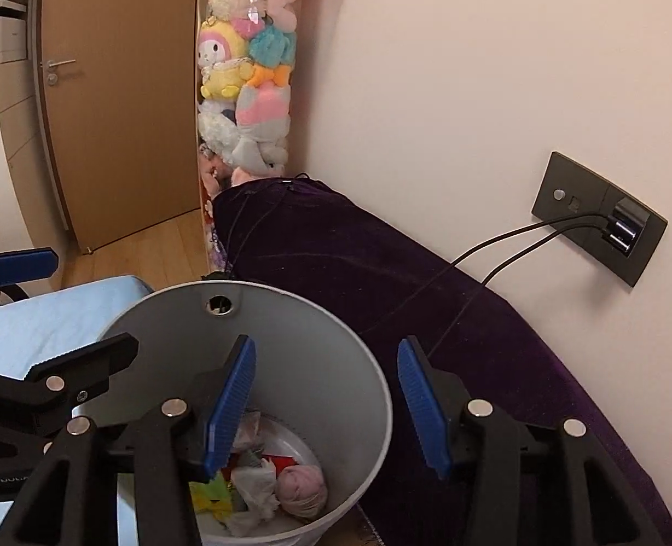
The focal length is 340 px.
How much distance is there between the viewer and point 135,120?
4.194 feet

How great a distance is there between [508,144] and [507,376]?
29.0 centimetres

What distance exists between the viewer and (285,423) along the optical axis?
41.5 centimetres

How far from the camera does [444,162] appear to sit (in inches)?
18.95

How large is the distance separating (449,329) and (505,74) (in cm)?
34.0

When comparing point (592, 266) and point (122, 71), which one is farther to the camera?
point (122, 71)

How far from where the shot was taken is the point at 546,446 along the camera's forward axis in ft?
0.23

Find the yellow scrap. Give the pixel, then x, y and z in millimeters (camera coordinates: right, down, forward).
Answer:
(213, 496), at (-151, 284, 336)

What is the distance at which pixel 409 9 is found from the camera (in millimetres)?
426

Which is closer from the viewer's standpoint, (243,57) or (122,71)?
(243,57)

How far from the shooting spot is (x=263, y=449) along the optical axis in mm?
398

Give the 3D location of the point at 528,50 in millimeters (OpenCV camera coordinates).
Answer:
(243, -274, 300)

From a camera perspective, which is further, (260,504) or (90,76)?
(90,76)

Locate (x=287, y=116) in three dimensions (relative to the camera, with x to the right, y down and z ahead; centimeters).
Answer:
(-11.6, -37.2, 73.7)

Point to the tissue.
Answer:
(253,496)

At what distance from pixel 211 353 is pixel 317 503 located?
217mm

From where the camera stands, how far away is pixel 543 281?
38.2 centimetres

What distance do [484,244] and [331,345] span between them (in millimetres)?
289

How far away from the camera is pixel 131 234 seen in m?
1.57
